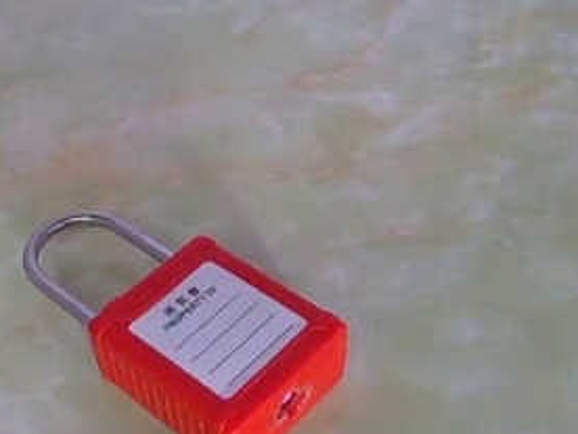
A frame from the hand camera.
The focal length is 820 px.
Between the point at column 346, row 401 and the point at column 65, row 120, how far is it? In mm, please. 138
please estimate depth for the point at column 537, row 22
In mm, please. 306
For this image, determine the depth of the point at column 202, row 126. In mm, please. 264
